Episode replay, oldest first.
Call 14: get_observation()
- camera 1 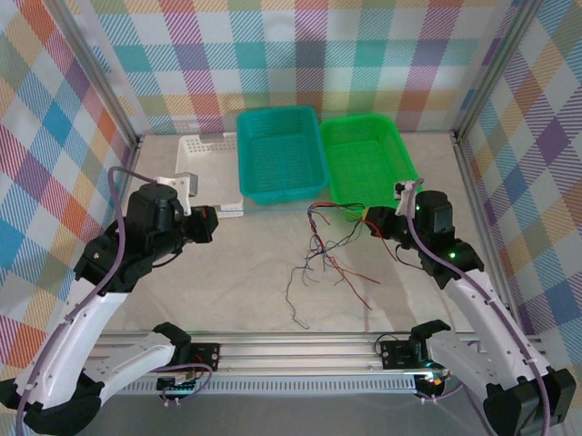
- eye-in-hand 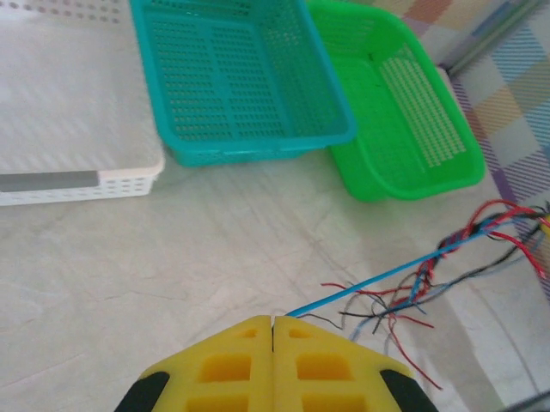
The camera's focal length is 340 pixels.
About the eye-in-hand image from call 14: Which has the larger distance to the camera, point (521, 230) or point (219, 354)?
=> point (521, 230)
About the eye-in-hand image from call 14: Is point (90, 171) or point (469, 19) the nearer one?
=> point (90, 171)
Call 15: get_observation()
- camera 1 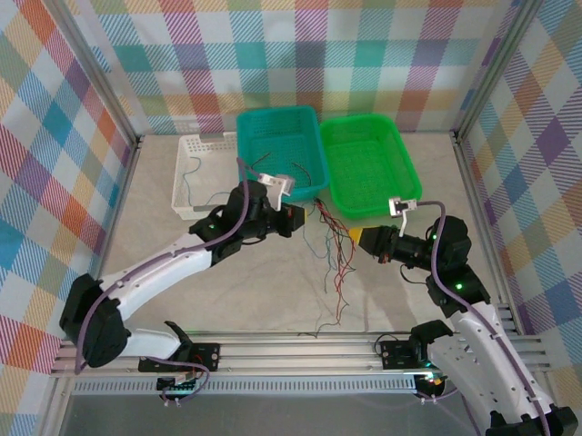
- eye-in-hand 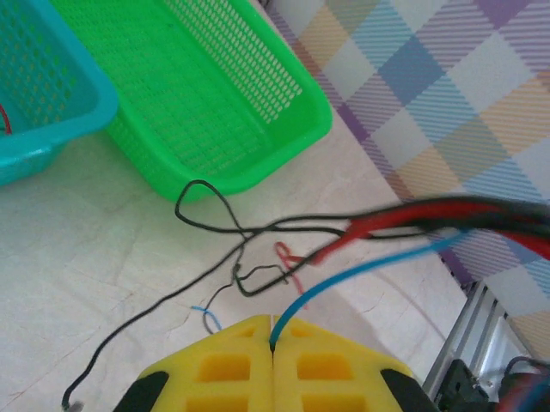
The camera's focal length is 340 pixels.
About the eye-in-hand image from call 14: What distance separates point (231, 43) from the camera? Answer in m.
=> 0.574
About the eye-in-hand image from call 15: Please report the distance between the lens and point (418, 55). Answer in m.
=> 0.585
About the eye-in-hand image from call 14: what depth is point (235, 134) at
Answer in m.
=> 0.503
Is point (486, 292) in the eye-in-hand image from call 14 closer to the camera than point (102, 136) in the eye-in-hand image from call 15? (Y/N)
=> N
